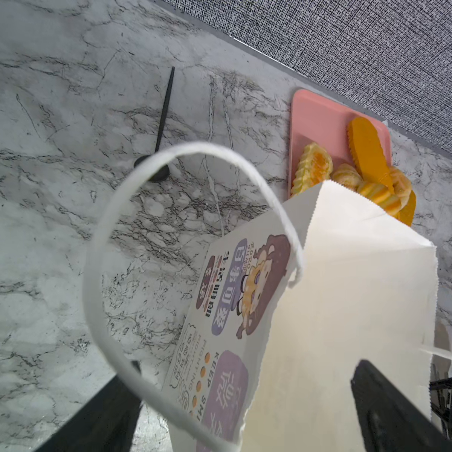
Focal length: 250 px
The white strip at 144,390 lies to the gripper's left.
